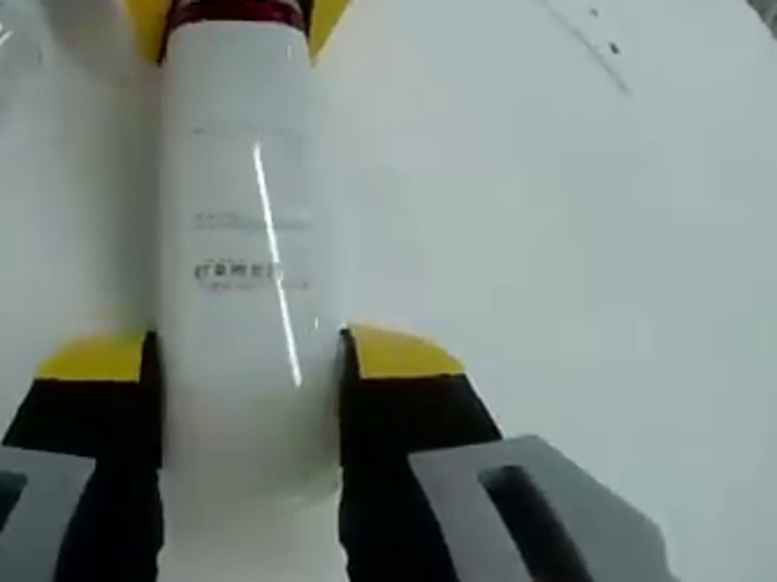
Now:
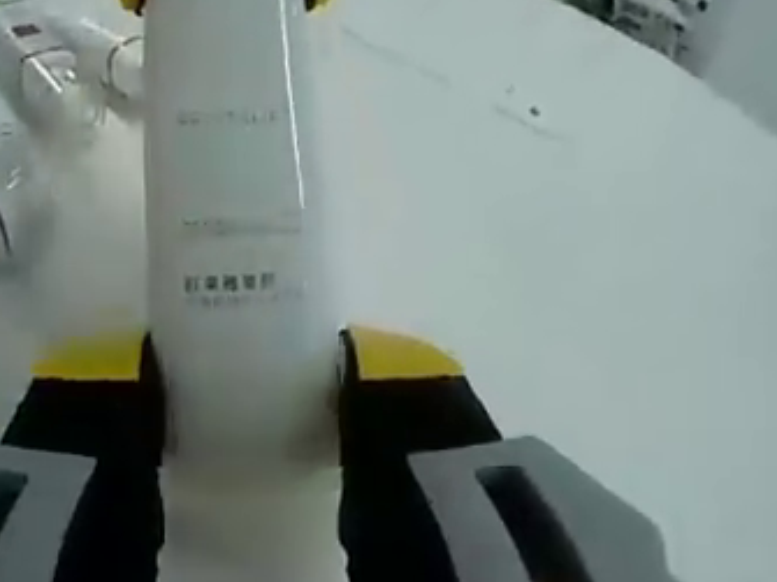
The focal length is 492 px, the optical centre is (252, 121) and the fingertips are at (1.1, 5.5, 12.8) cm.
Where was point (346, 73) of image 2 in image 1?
out of view
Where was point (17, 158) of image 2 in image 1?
[10, 23]
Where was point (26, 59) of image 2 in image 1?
out of view
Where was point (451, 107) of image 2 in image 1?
[518, 17]
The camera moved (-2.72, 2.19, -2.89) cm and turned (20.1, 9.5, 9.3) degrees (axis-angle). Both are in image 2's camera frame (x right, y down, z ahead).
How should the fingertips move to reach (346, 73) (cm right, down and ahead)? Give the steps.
In image 1: out of view, so can't triangulate
Estimated depth ≈ 32.4 cm
Right of the camera ≈ 6.3 cm
Down from the camera ≈ -3.3 cm
Offset = (right, down, depth) - fingertips = (6.3, -3.3, 32.4) - (1.1, 5.5, 12.8) = (5.2, -8.8, 19.6) cm
Between the fingers? no
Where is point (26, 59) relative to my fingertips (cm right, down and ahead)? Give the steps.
In image 1: out of view, so can't triangulate
Estimated depth ≈ 22.4 cm
Right of the camera ≈ -11.2 cm
Down from the camera ≈ -3.1 cm
Offset = (right, down, depth) - fingertips = (-11.2, -3.1, 22.4) - (1.1, 5.5, 12.8) = (-12.3, -8.6, 9.6) cm
Between the fingers? no
